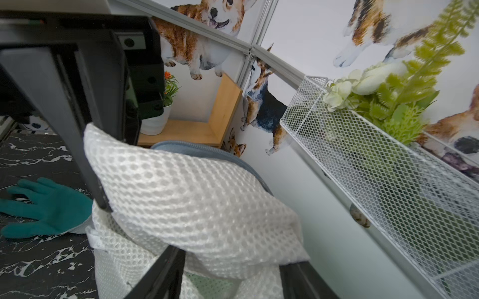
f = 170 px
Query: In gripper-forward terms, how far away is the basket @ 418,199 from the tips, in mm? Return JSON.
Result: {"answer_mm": 114}
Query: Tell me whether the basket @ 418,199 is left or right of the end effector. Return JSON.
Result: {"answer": "right"}
